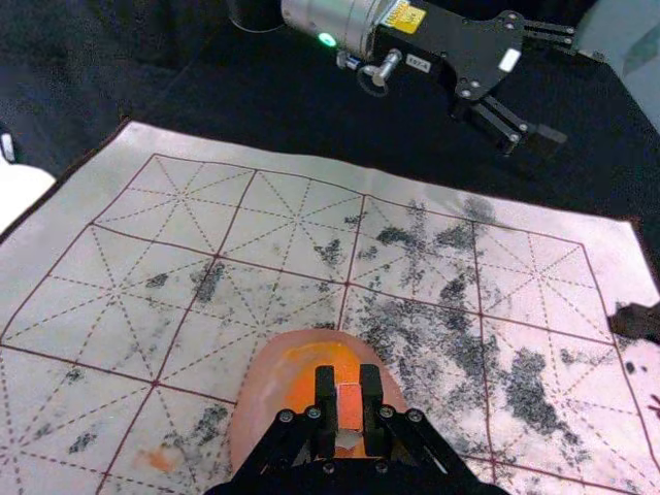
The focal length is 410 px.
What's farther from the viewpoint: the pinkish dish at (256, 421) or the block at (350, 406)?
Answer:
The pinkish dish.
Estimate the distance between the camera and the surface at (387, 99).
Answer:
48.1 centimeters.
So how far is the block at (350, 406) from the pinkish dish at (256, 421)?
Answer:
8.6 centimeters.
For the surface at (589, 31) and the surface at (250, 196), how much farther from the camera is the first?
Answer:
37.5 centimeters.
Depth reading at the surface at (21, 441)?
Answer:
20.8 centimeters.
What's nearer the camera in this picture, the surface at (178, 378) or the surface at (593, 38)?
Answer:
The surface at (178, 378).
